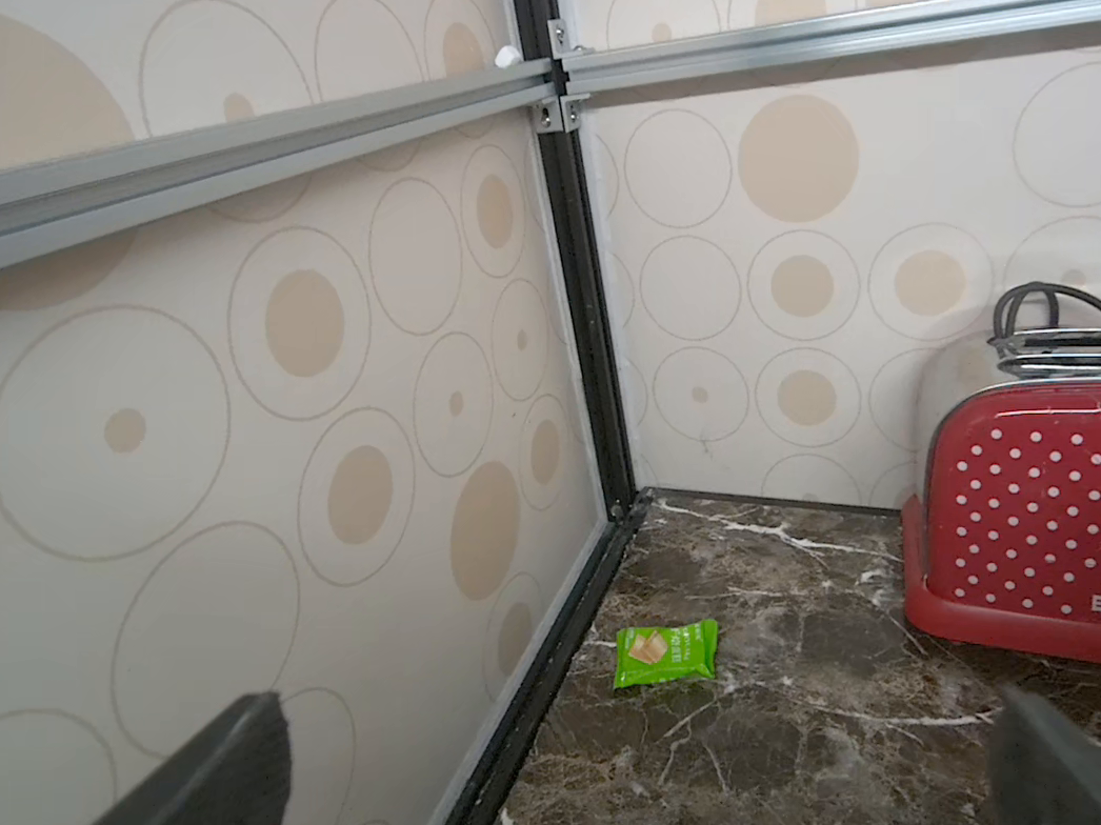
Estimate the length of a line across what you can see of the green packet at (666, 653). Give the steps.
Actual size ≈ 7.9 cm
Endpoints: (617, 659), (715, 648)
Size in pixels = √((715 - 617)² + (659 - 648)²) = 99 px
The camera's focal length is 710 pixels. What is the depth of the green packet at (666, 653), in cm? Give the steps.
Depth = focal length · actual size / size in pixels = 710 · 7.9 / 99 = 56.7 cm
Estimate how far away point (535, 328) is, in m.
0.666
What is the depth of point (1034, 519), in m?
0.487
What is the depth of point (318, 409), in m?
0.419
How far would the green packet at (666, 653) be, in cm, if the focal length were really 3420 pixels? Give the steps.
Depth = focal length · actual size / size in pixels = 3420 · 7.9 / 99 = 272.9 cm
